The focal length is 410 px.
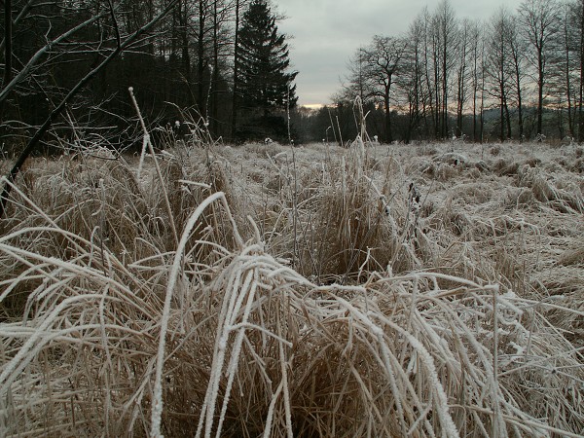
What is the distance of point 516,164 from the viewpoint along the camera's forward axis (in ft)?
19.4

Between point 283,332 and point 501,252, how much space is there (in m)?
1.67

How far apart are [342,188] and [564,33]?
27399 mm

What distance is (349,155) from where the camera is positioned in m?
2.45

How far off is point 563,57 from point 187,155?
26708mm

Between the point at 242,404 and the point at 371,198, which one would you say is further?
the point at 371,198

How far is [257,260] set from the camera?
695mm

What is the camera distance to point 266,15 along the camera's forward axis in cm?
2325

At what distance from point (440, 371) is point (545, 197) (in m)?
3.59

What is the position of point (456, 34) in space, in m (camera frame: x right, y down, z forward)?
(11.58, -12.95, 29.08)

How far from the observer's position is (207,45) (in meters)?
18.1

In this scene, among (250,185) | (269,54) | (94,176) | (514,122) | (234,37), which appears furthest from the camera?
(514,122)

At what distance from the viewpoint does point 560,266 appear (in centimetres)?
226

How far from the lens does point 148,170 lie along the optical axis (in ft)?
12.8

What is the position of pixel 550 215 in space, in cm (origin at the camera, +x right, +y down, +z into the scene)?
(198, -3, 318)

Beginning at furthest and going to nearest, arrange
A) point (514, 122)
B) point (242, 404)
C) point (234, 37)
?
point (514, 122) > point (234, 37) > point (242, 404)

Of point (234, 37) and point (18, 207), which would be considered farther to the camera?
point (234, 37)

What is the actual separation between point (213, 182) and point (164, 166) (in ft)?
2.16

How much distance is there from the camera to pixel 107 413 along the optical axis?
2.20 ft

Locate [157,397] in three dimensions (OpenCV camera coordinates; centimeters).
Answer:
(-13, 18, 41)

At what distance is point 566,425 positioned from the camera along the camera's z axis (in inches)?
42.5

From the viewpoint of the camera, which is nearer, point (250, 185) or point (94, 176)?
point (94, 176)

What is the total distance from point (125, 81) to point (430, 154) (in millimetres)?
10727
